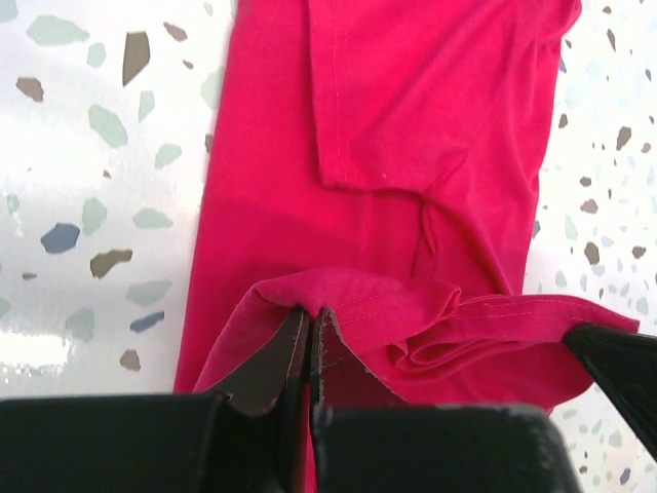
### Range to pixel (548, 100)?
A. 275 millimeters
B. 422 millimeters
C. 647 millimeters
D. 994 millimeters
A

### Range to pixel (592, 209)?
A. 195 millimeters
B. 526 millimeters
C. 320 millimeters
C

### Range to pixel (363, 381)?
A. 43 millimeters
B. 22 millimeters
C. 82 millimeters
C

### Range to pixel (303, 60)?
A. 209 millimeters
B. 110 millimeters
A

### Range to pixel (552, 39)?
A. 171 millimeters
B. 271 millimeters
B

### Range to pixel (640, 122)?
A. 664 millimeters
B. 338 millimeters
B

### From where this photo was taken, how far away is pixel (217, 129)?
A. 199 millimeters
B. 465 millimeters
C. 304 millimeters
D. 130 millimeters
A

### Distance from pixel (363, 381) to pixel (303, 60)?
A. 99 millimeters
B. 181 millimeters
B

